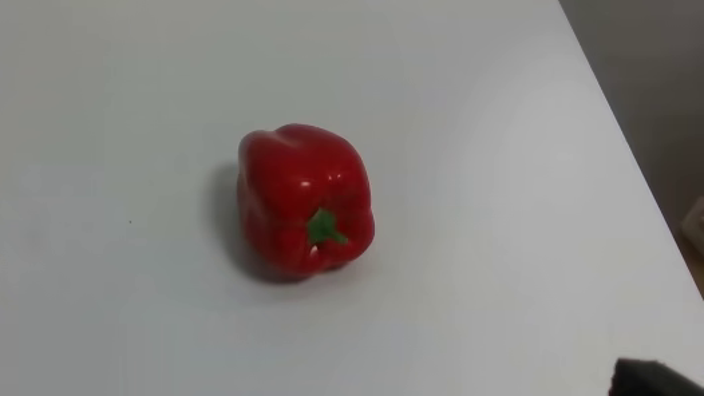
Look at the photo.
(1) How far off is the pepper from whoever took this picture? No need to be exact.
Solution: From the lens, the pepper is about 413 mm away.
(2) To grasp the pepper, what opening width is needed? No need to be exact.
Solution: A grasp on the pepper requires a jaw opening of about 72 mm.
